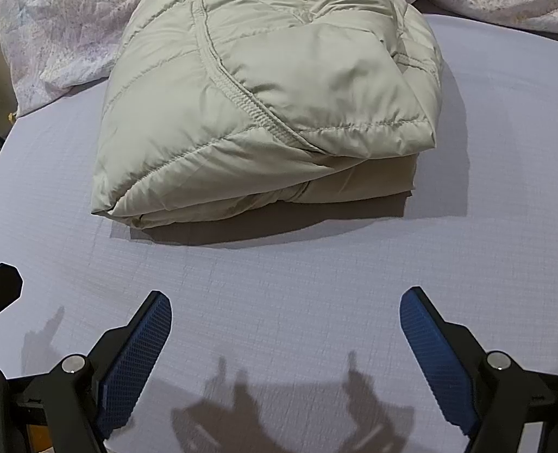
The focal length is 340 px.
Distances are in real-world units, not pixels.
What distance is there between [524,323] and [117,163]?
0.33 metres

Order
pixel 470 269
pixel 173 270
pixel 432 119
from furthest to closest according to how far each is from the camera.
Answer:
1. pixel 173 270
2. pixel 470 269
3. pixel 432 119

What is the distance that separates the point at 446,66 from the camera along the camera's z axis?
0.977ft

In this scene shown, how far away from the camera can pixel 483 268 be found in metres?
0.22

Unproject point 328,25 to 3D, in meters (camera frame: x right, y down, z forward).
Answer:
(0.034, -0.139, 0.201)

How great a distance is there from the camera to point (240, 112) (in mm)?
194

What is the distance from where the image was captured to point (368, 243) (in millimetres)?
252

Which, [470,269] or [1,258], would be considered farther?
[1,258]

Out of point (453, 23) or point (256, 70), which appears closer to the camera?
point (256, 70)

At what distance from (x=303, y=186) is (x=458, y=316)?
15.2 centimetres

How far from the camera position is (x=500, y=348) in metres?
0.19

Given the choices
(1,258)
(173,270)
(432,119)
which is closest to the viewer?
(432,119)

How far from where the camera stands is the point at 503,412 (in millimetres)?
52

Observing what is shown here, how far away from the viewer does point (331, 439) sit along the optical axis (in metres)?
0.20

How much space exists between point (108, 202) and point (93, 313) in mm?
119

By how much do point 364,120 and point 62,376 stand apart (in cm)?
18.9

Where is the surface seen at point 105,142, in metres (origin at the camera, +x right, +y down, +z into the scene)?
(-0.147, -0.069, 0.250)

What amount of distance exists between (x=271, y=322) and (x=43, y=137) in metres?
0.49

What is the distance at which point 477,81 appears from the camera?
11.11 inches

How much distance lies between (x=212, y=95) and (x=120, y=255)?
0.637ft

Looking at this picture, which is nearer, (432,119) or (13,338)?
(432,119)

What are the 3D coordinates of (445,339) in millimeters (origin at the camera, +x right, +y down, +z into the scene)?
(44, 31, 79)

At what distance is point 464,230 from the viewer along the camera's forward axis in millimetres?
235
